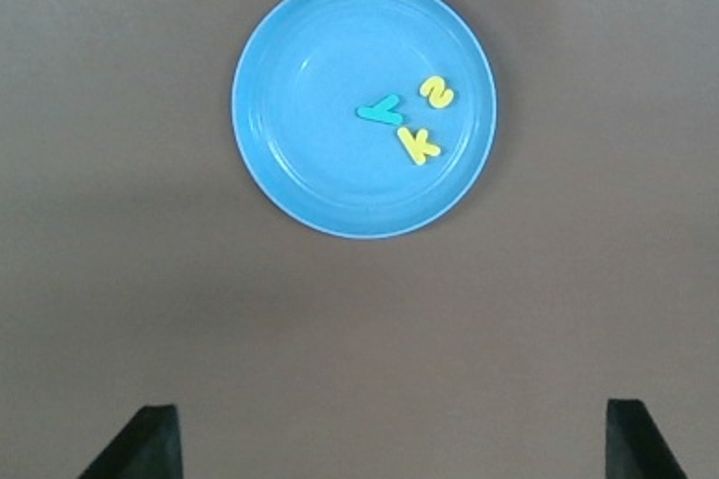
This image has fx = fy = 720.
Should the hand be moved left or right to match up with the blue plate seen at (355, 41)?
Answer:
left
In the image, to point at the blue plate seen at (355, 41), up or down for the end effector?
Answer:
up
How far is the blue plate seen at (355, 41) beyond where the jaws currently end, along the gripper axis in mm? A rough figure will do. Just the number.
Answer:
398
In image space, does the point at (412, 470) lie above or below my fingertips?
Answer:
below
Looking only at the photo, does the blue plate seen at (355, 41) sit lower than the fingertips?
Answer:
no
